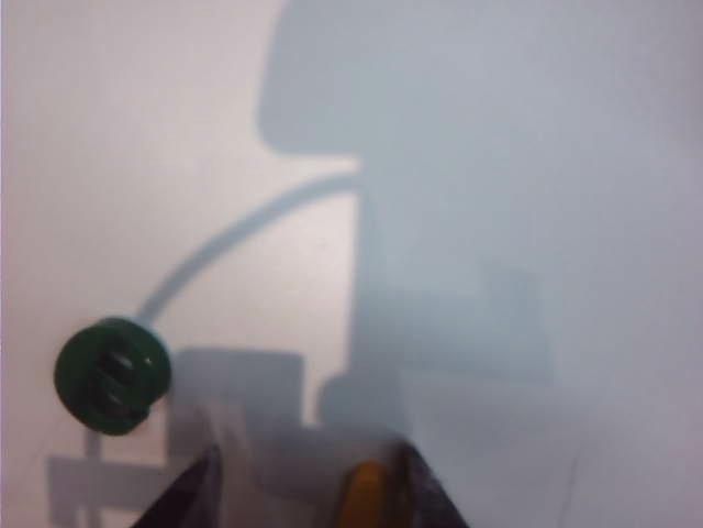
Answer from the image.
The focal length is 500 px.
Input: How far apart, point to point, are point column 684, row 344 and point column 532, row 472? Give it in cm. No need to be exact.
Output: around 4 cm
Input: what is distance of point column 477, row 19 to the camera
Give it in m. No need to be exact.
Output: around 0.09 m
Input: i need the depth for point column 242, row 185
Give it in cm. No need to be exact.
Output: around 10 cm
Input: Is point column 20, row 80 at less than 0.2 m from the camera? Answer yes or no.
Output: yes
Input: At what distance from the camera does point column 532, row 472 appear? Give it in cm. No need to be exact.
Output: around 10 cm
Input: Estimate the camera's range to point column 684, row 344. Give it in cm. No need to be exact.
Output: around 9 cm
